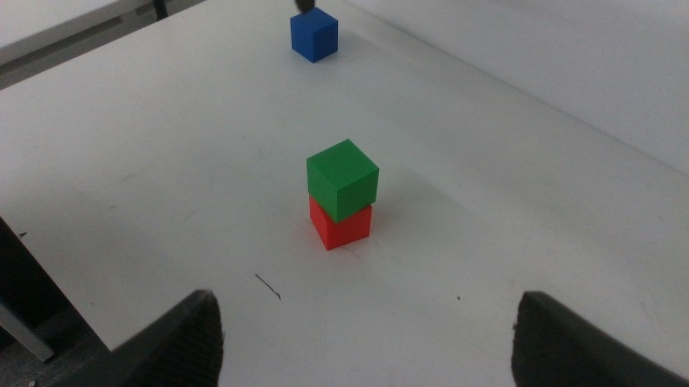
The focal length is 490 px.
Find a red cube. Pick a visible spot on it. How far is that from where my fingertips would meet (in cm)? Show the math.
Where the fingertips would meet: pixel (371, 322), depth ≈ 11.9 cm
Red cube: pixel (343, 225), depth ≈ 49.6 cm
Forward = object depth - fingertip depth = 49.6 - 11.9 = 37.7 cm
Right of the fingertips ≈ -0.7 cm
Down from the fingertips ≈ 0.2 cm
Distance = √(forward² + right² + down²) = √(37.7² + (-0.7)² + 0.2²) = 37.7 cm
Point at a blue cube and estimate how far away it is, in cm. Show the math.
Position in the image: (313, 34)
Opposite edges: (292, 34), (337, 34)
Apparent size = 337 - 292 = 45 px
Physical size ≈ 6.7 cm
Depth = focal length × physical size / apparent size = 490 × 6.7 / 45 = 73.0 cm
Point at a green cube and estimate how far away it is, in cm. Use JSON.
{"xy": [343, 178], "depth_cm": 44.4}
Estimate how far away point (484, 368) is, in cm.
44.7
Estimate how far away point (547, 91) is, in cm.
68.7
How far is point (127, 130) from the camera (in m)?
0.618
